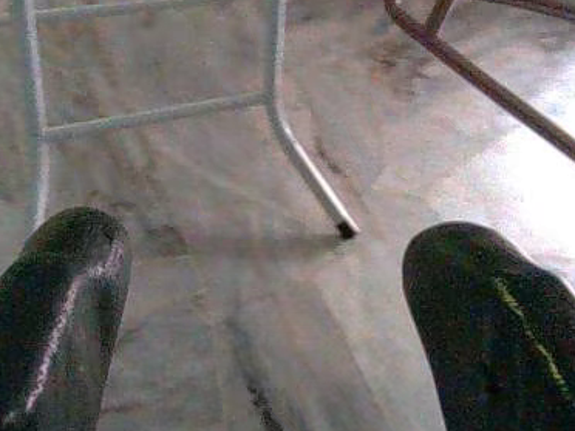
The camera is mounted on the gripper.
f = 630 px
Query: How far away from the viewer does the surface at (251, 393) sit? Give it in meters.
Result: about 0.78m
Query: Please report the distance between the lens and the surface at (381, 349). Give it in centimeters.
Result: about 88cm
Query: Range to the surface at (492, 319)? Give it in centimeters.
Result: about 8cm
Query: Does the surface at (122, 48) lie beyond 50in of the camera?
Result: no
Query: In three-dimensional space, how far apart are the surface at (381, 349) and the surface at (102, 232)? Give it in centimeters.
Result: about 82cm
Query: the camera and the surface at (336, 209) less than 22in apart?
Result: no
